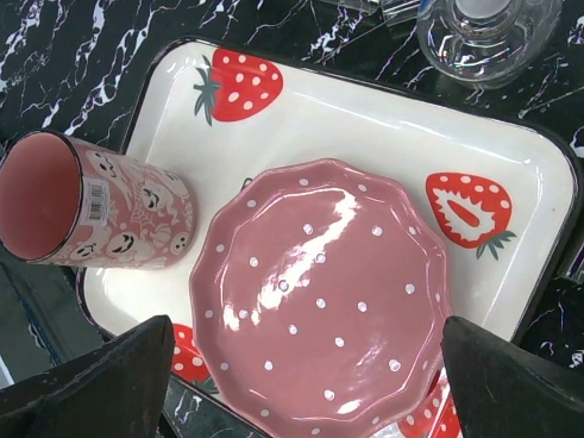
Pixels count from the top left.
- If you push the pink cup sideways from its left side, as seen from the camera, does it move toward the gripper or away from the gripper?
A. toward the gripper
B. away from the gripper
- A
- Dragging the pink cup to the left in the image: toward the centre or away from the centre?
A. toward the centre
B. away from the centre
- B
